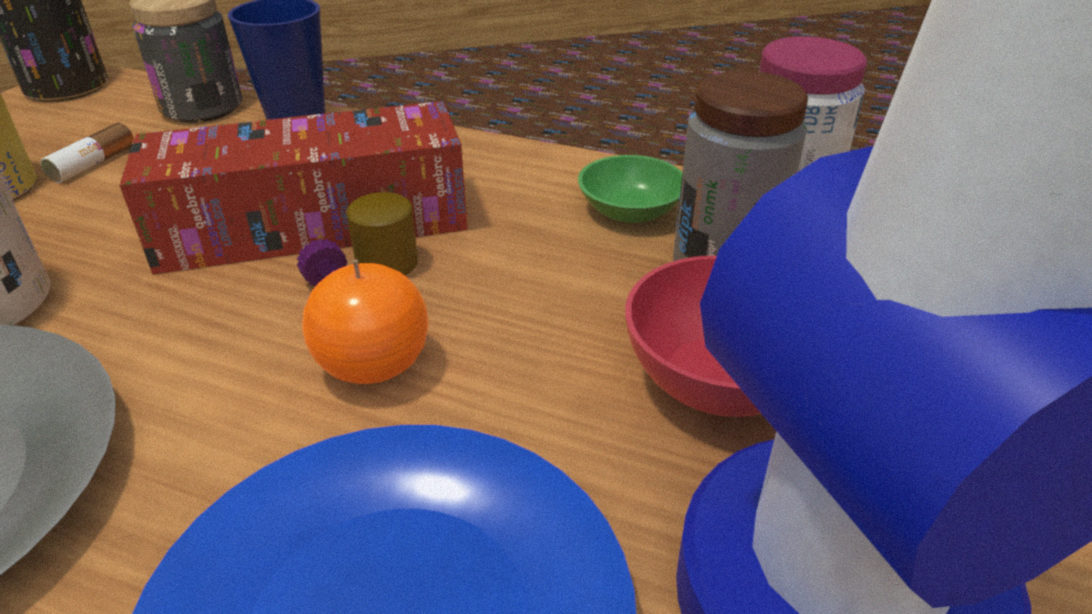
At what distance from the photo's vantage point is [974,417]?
0.187m

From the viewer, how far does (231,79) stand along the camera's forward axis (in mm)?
700

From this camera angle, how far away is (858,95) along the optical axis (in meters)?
0.491

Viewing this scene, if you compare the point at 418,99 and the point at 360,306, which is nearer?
the point at 360,306

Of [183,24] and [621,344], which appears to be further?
[183,24]

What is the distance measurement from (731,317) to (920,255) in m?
0.068

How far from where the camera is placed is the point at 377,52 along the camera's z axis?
3.420 m

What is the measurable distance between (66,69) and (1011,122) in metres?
0.783

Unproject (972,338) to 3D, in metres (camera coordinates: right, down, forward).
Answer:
(0.104, 0.008, 0.195)

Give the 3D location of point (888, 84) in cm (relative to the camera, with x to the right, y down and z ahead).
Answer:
(135.7, -88.1, 316.8)

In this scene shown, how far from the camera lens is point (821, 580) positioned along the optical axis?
27.1 centimetres

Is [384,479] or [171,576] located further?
[384,479]

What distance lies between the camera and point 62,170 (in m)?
0.605

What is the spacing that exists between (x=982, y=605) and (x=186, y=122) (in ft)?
2.230

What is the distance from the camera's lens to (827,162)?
0.831 ft

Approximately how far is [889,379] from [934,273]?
0.029 metres

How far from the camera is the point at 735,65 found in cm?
333.7
